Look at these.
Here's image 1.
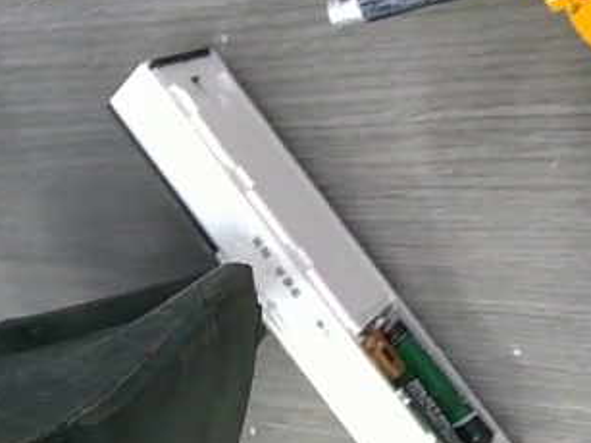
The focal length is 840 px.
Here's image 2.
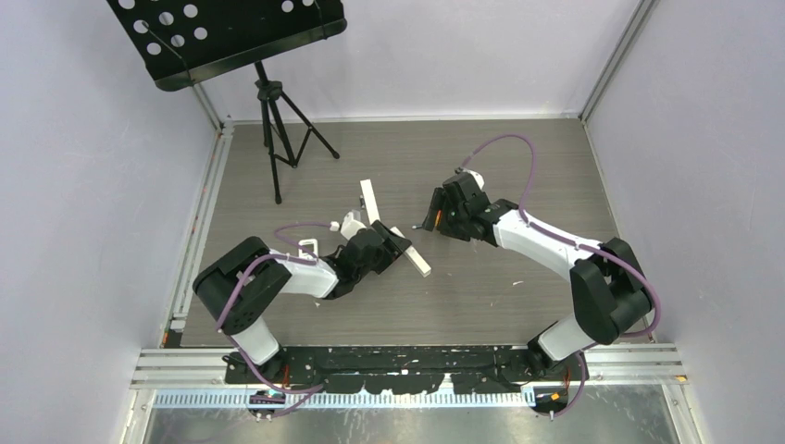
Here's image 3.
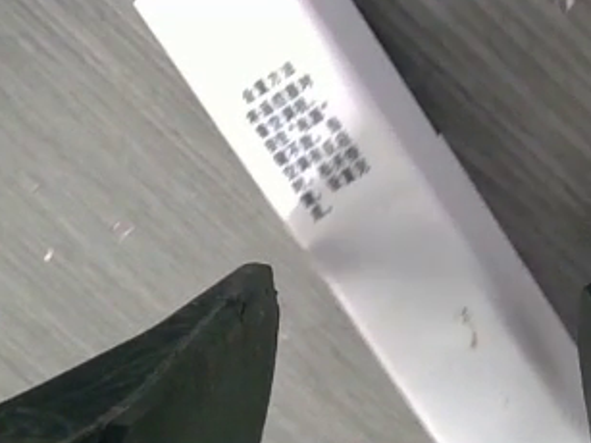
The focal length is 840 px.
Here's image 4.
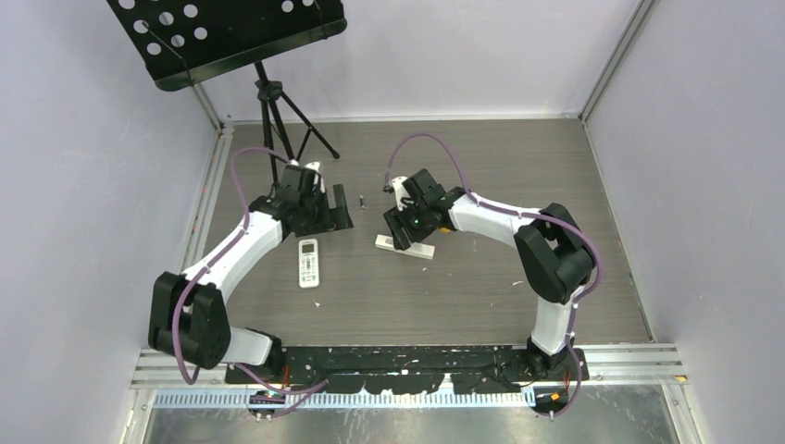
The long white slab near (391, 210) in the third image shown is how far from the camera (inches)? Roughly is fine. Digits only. 6
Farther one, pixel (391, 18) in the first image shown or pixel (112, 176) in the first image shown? pixel (112, 176) in the first image shown
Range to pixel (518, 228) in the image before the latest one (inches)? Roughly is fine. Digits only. 7
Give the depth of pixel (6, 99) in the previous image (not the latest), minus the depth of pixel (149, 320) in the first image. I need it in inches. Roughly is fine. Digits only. 3
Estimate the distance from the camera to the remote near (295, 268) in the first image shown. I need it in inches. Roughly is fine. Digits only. 9
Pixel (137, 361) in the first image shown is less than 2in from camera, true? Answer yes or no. no
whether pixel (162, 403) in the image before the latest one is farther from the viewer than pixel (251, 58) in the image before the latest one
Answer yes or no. no
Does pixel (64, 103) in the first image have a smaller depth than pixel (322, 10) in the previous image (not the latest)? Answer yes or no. no
